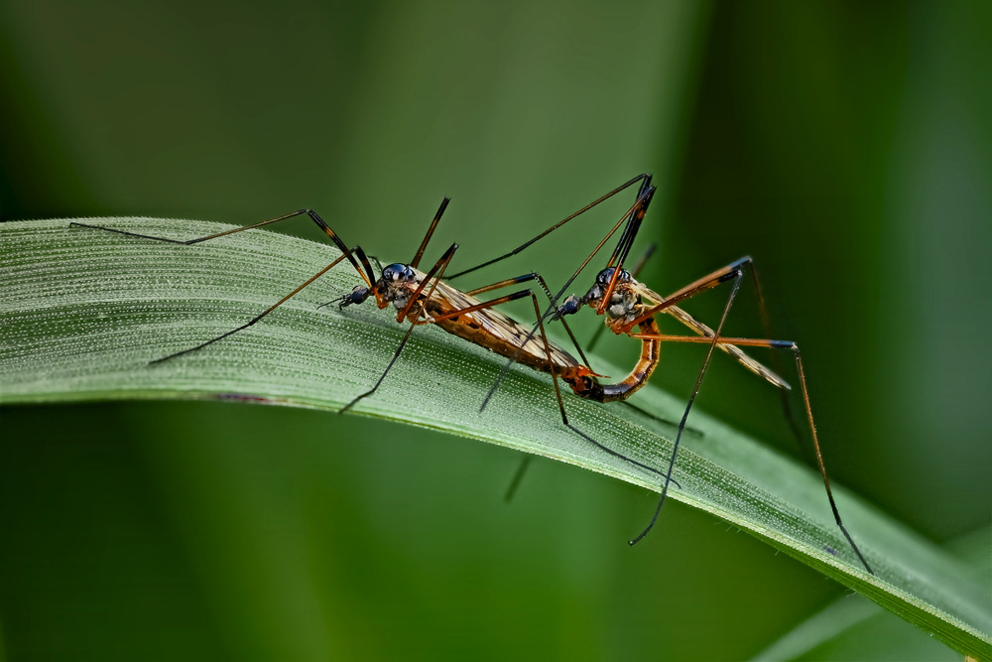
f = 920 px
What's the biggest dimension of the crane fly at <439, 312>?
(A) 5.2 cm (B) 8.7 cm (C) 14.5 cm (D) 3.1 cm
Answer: (D) 3.1 cm
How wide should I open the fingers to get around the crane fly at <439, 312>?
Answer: 1.3 cm.
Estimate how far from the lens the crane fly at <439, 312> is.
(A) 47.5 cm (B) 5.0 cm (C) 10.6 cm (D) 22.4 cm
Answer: (B) 5.0 cm
